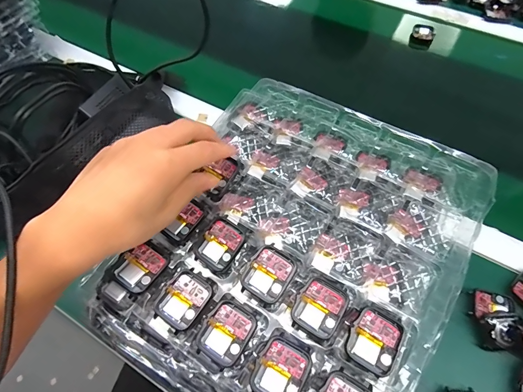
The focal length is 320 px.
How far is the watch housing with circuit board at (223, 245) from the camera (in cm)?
28.9
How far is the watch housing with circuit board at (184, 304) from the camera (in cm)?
27.3
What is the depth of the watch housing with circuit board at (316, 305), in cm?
26.4
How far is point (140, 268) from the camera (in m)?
0.27
